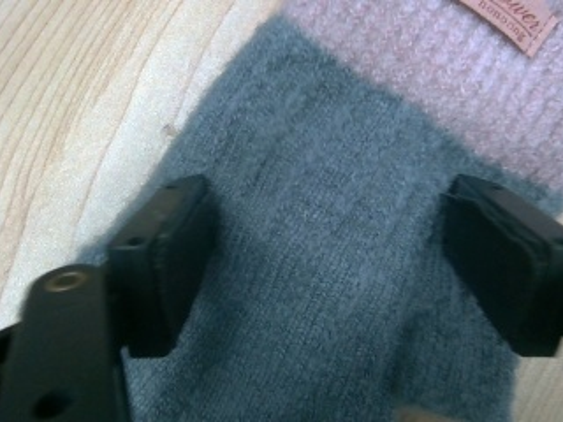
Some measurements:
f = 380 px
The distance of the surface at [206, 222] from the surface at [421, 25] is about 7.7cm.
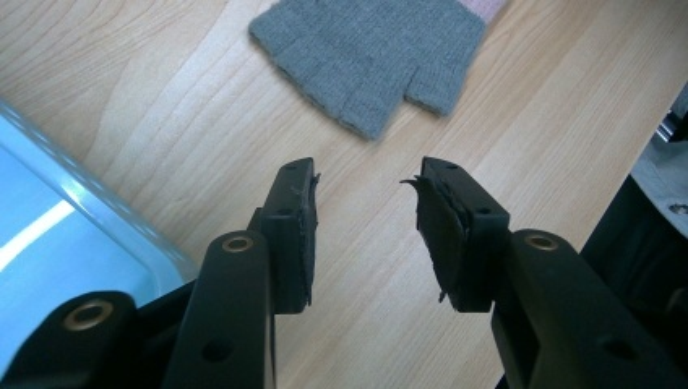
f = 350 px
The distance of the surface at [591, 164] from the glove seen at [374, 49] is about 15.8cm.
